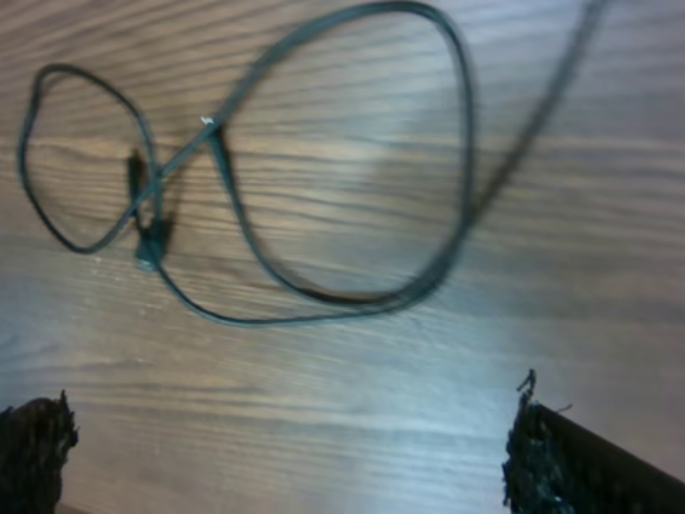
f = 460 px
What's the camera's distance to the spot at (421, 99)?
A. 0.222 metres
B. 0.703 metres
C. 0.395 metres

A

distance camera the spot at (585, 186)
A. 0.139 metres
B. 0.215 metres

B

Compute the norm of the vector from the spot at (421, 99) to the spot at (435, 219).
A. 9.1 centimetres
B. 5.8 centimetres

B

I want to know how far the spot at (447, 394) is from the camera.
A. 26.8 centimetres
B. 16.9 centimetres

A

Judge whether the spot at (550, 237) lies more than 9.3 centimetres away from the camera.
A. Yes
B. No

A

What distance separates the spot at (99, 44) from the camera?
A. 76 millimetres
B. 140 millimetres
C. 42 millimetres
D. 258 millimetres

D

